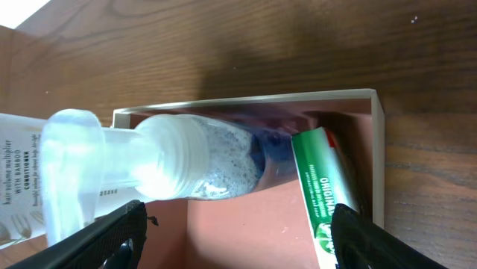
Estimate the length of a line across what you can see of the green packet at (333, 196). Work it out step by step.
Actual size ≈ 2.7 cm
Opposite edges: (306, 203), (354, 191)
Size in pixels = sqrt((354 - 306)^2 + (203 - 191)^2) = 49 px
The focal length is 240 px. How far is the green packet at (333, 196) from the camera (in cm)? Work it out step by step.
Distance from the camera = focal length * actual size / size in pixels = 240 * 2.7 / 49 = 13.2 cm
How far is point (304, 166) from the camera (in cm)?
14.0
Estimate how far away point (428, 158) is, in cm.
15.6
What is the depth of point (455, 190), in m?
0.148
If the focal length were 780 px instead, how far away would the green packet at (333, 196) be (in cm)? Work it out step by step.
Distance from the camera = focal length * actual size / size in pixels = 780 * 2.7 / 49 = 43.0 cm
